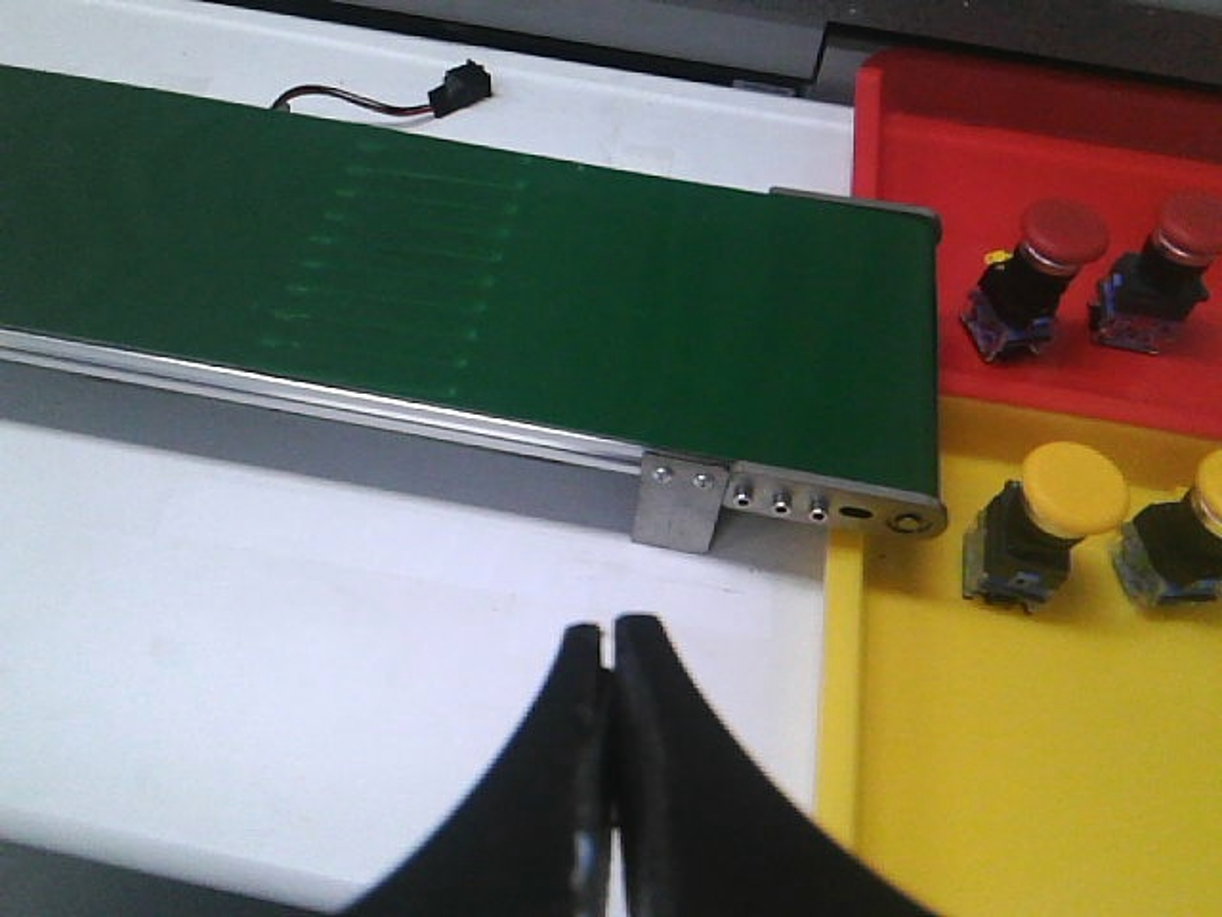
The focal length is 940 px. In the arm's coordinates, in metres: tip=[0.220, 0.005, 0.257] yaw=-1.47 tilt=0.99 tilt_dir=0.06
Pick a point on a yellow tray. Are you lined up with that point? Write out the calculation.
Yellow tray: pixel (1032, 767)
Spot straight below the gripper: below the image
Gap right in the image ≈ 0.165 m
Gap up in the image ≈ 0.066 m
Image right, in the arm's axes = (cos(yaw), sin(yaw)) = (cos(-1.47), sin(-1.47)) = (0.101, -0.995)
Image up, in the arm's axes = (-sin(yaw), cos(yaw)) = (0.995, 0.101)
Move = gap right × image right + gap up × image up = 0.165 × (0.101, -0.995) + 0.066 × (0.995, 0.101) = (0.082, -0.158) m
New position = tip + move = (0.220, 0.005) + (0.082, -0.158) = (0.302, -0.153) m
Length of the move = √(0.082² + (-0.158)²) = 0.178 m
Lined up (within 0.02 m)? 0.178 ≥ 0.02, so no
